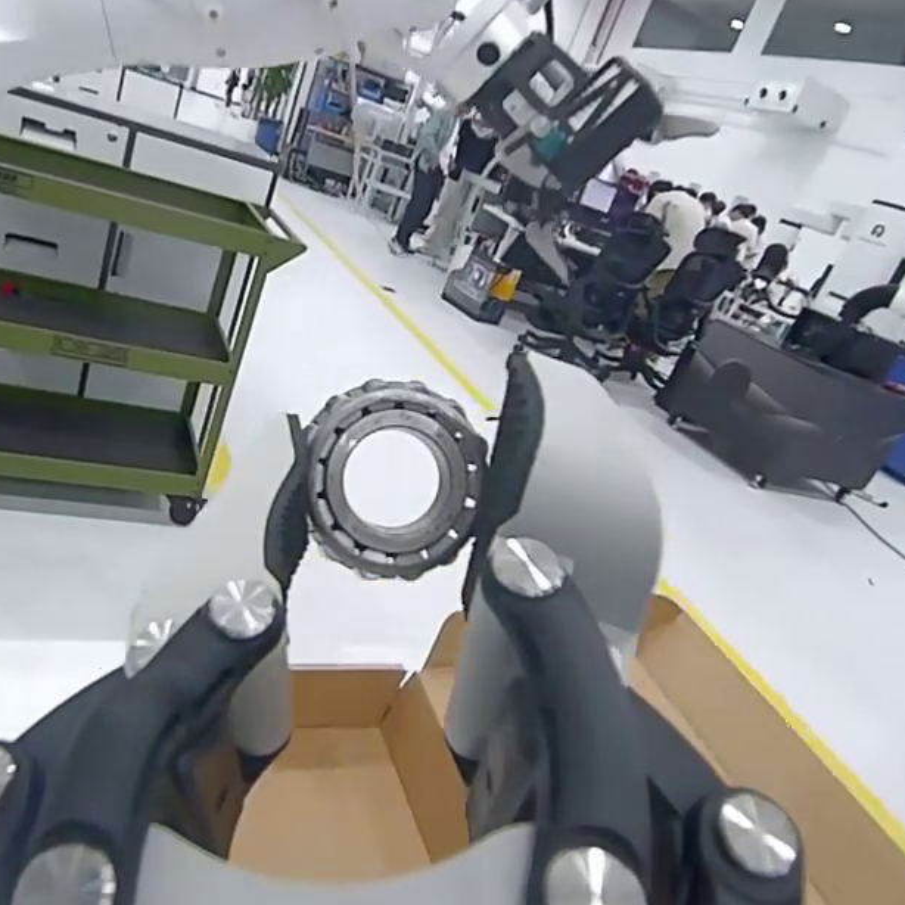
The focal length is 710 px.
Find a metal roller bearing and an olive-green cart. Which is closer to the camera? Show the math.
Metal roller bearing: pixel (367, 556), depth ≈ 12.6 cm
Olive-green cart: pixel (67, 382), depth ≈ 188.3 cm
Comparison: 12.6 < 188.3
Answer: metal roller bearing
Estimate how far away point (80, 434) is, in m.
1.749
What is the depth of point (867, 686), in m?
2.157
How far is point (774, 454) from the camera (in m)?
3.437
